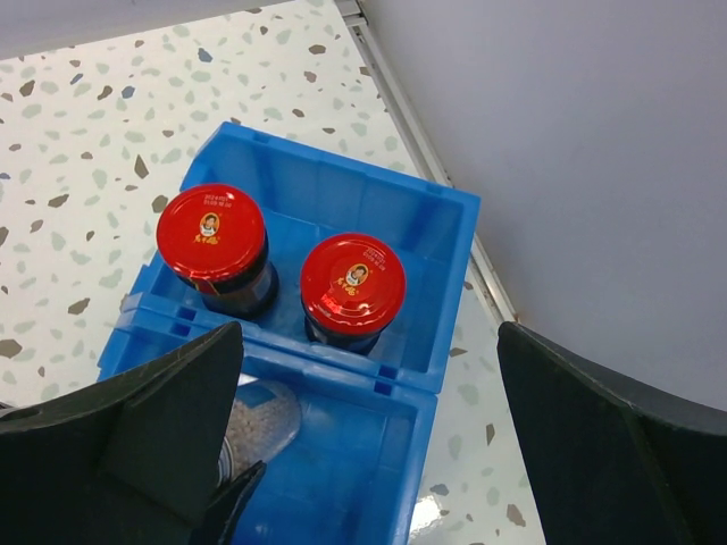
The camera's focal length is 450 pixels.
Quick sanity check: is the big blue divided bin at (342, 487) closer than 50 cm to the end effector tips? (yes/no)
yes
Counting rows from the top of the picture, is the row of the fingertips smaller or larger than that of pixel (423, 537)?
smaller
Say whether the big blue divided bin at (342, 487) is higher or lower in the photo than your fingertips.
lower
